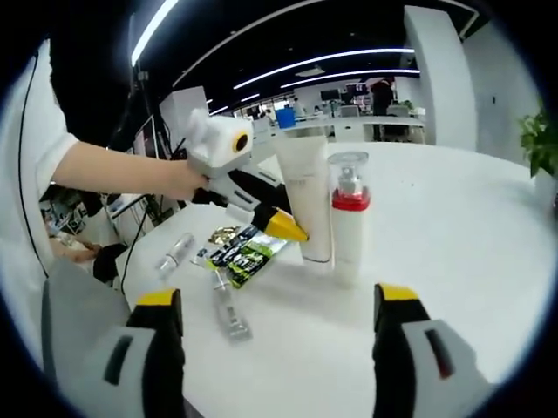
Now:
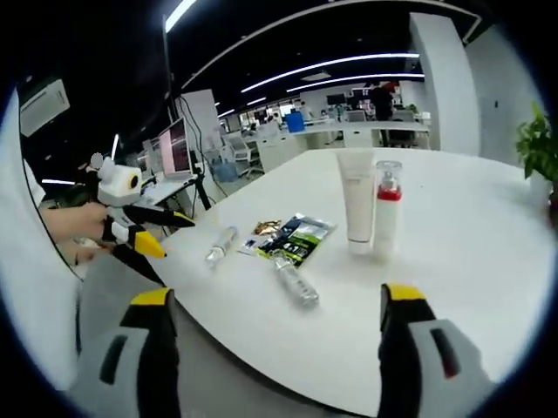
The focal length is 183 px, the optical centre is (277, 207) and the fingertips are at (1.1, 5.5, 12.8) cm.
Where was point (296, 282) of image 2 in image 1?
[226, 308]
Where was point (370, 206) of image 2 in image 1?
[326, 217]
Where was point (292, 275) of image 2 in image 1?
[224, 299]
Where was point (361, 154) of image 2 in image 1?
[308, 145]
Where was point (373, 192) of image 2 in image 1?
[326, 197]
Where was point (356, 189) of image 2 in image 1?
[301, 194]
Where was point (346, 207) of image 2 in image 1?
[294, 217]
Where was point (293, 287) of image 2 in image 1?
[222, 314]
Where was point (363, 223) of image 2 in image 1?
[317, 238]
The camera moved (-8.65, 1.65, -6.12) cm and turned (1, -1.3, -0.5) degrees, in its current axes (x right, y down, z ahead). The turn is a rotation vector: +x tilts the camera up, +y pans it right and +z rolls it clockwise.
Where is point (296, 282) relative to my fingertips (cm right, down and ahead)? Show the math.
Same point in image 1: (226, 308)
Lens distortion: too large to triangulate
Estimated depth: about 25.6 cm
Right of the camera: about 2.8 cm
Down from the camera: about 11.1 cm
From the fingertips = (right, down, depth) - fingertips = (2.8, 11.1, 25.6) - (1.1, 5.5, 12.8) = (1.7, 5.6, 12.8) cm
Is that point where the fingertips would close? no
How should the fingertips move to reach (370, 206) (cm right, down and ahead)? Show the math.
Same point in image 1: (326, 217)
Lens distortion: too large to triangulate
Estimated depth: about 25.6 cm
Right of the camera: about 14.4 cm
Down from the camera: about -0.2 cm
From the fingertips = (right, down, depth) - fingertips = (14.4, -0.2, 25.6) - (1.1, 5.5, 12.8) = (13.3, -5.7, 12.8) cm
Is that point where the fingertips would close? no
